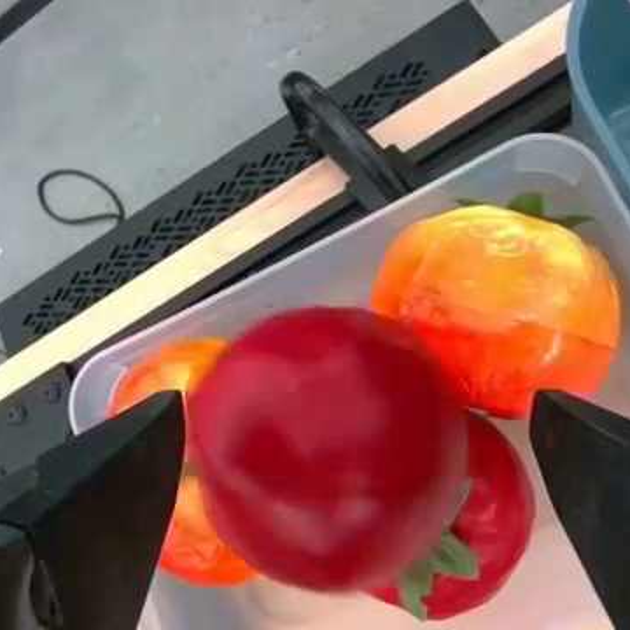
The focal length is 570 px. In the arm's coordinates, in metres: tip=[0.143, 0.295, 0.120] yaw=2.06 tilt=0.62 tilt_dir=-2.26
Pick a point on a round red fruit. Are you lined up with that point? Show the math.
Round red fruit: pixel (328, 445)
Spot straight below the gripper: (359, 420)
Gap right in the image ≈ -0.006 m
Gap up in the image ≈ -0.005 m
Image right, in the arm's axes = (cos(yaw), sin(yaw)) = (cos(2.06), sin(2.06)) = (-0.470, 0.883)
Image up, in the arm's axes = (-sin(yaw), cos(yaw)) = (-0.883, -0.470)
Move = gap right × image right + gap up × image up = -0.006 × (-0.470, 0.883) + (-0.005) × (-0.883, -0.470) = (0.007, -0.003) m
New position = tip + move = (0.143, 0.295) + (0.007, -0.003) = (0.150, 0.292) m
Distance to move = √(0.007² + (-0.003)²) = 0.008 m
Lined up (within 0.02 m)? 0.008 < 0.02, so yes
